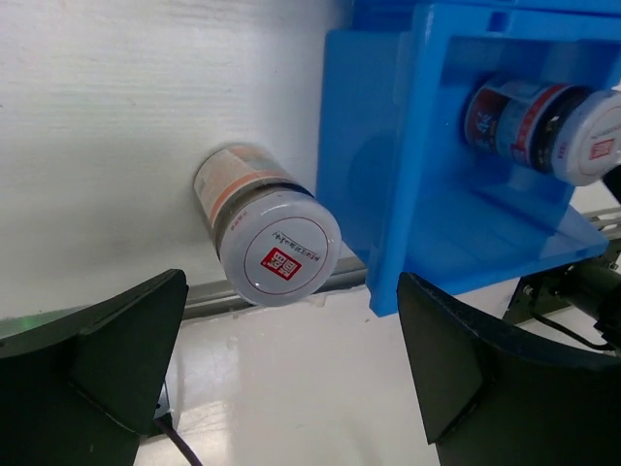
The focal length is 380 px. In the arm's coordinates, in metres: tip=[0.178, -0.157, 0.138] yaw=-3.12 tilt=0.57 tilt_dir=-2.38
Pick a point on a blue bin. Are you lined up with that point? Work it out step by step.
Blue bin: pixel (434, 208)
Spot straight below the gripper: (261, 241)
Error right in the image ≈ 0.174 m
Error up in the image ≈ -0.048 m, ignoring height (the point only appears above the landing spot because of the viewpoint)
Image right, in the arm's axes = (cos(yaw), sin(yaw)) = (cos(-3.12), sin(-3.12)) = (-1.000, -0.022)
Image up, in the arm's axes = (-sin(yaw), cos(yaw)) = (0.022, -1.000)
Move = error right · image right + error up · image up = 0.174 · (-1.000, -0.022) + (-0.048) · (0.022, -1.000) = (-0.175, 0.044) m
New position = tip + move = (0.178, -0.157) + (-0.175, 0.044) = (0.003, -0.113) m
Distance to move = √((-0.175)² + 0.044²) = 0.180 m
Lined up (within 0.02 m)? 0.180 ≥ 0.02, so no
